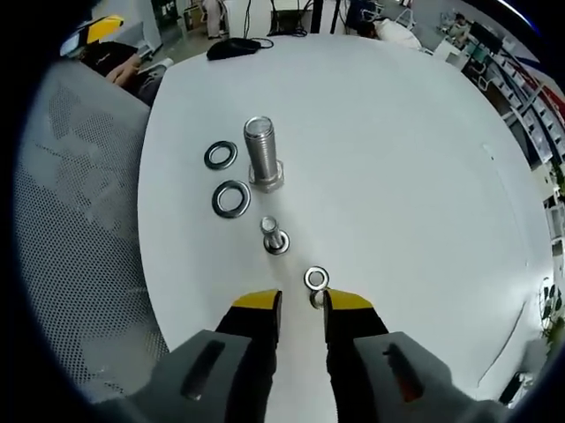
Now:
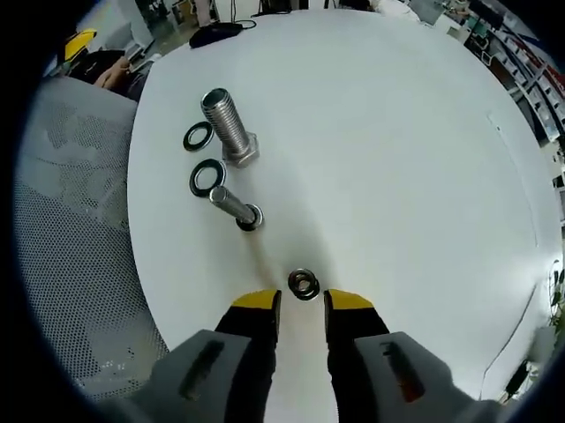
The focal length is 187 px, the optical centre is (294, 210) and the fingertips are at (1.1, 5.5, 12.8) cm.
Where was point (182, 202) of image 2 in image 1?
[203, 219]
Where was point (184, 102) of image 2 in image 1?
[201, 116]
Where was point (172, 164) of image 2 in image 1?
[191, 179]
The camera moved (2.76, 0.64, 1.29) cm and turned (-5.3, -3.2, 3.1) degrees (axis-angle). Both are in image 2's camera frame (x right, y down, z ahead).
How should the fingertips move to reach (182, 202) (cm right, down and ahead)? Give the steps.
In image 1: (203, 219)
Lens distortion: too large to triangulate
Estimated depth ≈ 14.6 cm
Right of the camera ≈ -10.1 cm
Down from the camera ≈ -0.7 cm
Offset = (right, down, depth) - fingertips = (-10.1, -0.7, 14.6) - (1.1, 5.5, 12.8) = (-11.2, -6.2, 1.8) cm
Between the fingers? no
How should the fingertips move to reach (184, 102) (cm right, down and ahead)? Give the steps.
In image 1: (201, 116)
Lens distortion: too large to triangulate
Estimated depth ≈ 17.9 cm
Right of the camera ≈ -14.3 cm
Down from the camera ≈ -13.9 cm
Offset = (right, down, depth) - fingertips = (-14.3, -13.9, 17.9) - (1.1, 5.5, 12.8) = (-15.4, -19.4, 5.1) cm
Between the fingers? no
